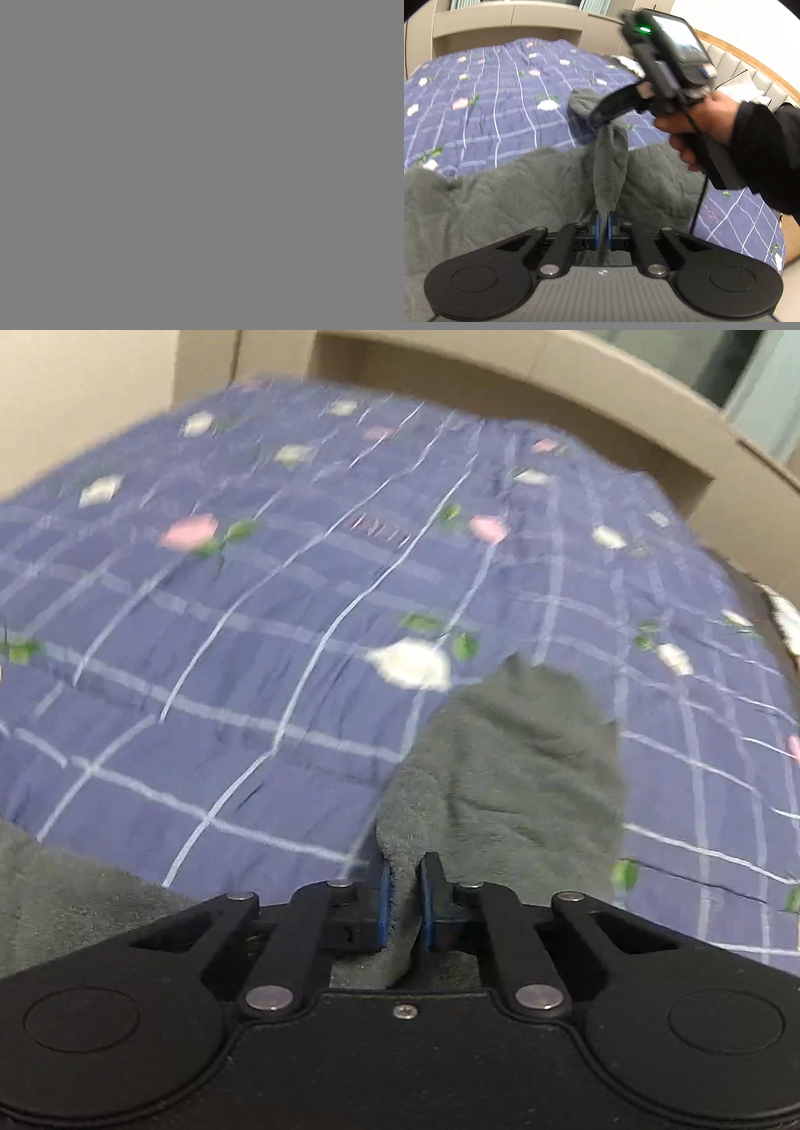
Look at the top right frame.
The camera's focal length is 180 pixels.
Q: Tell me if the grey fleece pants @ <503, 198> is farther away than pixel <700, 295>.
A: Yes
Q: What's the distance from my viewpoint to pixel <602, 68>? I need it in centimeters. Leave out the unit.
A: 66.2
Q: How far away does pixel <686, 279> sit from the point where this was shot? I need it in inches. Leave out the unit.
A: 2.0
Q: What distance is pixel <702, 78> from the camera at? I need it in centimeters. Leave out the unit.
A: 12.4
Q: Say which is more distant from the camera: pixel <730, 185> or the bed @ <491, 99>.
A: bed @ <491, 99>
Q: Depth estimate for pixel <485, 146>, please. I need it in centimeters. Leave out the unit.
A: 24.8
